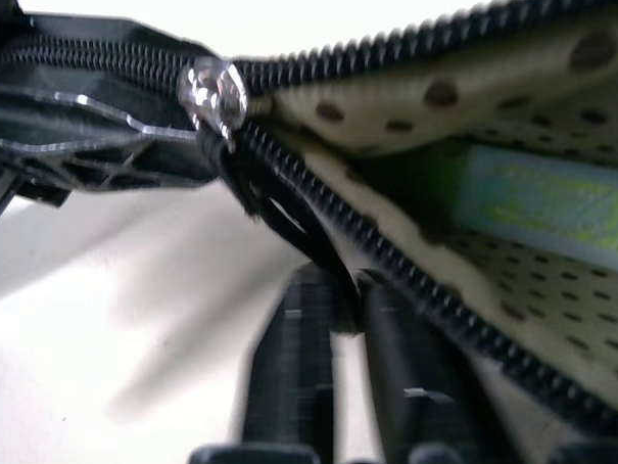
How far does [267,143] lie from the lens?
0.217ft

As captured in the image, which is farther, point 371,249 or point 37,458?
point 37,458

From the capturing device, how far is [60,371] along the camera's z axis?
0.154 m

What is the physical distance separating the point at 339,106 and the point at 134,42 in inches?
1.71

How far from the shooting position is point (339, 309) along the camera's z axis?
86 millimetres

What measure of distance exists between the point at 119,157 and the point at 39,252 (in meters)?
0.145

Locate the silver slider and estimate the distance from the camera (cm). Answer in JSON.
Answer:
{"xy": [212, 94], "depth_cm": 6.7}

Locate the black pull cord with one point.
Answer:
(283, 218)

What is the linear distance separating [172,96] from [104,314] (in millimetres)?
122

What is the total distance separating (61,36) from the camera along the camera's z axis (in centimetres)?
8.1

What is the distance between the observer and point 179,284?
16.2 centimetres

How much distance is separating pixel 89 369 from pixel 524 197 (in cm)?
16.0

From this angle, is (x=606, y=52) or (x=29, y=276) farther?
(x=29, y=276)

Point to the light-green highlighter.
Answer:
(543, 201)

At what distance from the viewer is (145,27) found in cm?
7.9

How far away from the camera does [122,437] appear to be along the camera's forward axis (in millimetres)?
133

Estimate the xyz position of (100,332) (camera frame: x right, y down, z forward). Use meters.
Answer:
(-0.083, 0.040, 0.160)

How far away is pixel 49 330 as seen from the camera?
0.546ft

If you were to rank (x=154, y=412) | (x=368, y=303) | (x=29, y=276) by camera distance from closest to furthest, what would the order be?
(x=368, y=303) < (x=154, y=412) < (x=29, y=276)

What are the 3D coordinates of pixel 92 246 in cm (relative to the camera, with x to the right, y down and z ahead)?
(-10.0, 0.7, 18.6)
